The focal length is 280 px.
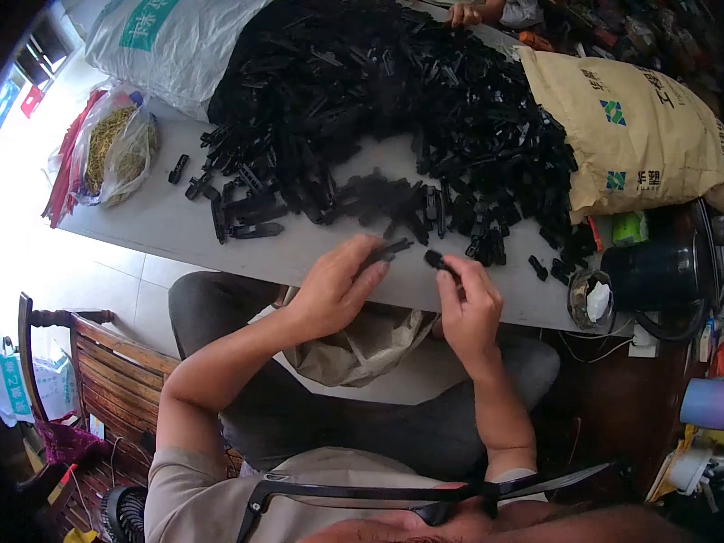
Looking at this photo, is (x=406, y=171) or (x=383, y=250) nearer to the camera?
(x=383, y=250)

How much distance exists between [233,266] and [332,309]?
169mm

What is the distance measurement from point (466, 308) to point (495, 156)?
0.257 m

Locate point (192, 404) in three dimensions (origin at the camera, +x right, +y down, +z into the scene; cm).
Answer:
(-23.5, 17.8, 29.6)

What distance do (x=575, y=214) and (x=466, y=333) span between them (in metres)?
0.331

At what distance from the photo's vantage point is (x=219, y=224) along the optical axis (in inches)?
13.78

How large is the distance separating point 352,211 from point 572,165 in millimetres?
392

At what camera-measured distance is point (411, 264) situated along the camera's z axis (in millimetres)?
398

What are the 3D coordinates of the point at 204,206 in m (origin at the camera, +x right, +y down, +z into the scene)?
(-0.232, -0.095, 0.352)

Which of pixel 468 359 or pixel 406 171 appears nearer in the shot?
pixel 468 359

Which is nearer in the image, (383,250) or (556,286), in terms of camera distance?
(383,250)

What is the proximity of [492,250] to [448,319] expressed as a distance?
15.5cm

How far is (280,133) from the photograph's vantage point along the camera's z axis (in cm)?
34.6

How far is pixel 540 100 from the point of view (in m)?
0.367

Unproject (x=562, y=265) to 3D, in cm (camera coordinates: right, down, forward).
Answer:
(37.6, -1.2, 42.4)

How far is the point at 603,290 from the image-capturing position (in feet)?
1.218

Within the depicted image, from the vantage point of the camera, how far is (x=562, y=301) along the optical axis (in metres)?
0.412

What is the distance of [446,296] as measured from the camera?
32.3cm

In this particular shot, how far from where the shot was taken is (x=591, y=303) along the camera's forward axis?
37.7cm

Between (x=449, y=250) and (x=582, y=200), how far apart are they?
0.940 feet

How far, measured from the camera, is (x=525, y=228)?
41.6cm
